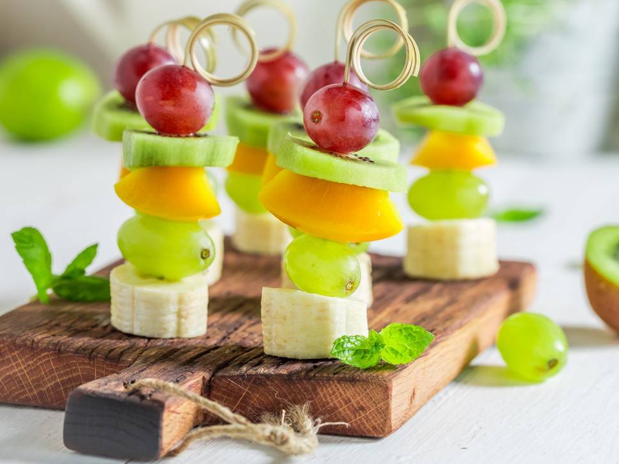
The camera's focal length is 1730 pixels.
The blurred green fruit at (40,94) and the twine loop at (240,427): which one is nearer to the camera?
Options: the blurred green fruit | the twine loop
the twine loop

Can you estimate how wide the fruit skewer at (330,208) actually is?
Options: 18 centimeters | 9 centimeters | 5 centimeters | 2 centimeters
5 centimeters

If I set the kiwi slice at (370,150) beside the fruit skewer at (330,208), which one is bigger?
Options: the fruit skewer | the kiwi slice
the fruit skewer

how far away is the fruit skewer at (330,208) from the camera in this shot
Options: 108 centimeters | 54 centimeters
54 centimeters

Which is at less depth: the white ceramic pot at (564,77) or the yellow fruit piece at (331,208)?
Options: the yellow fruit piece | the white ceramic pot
the yellow fruit piece

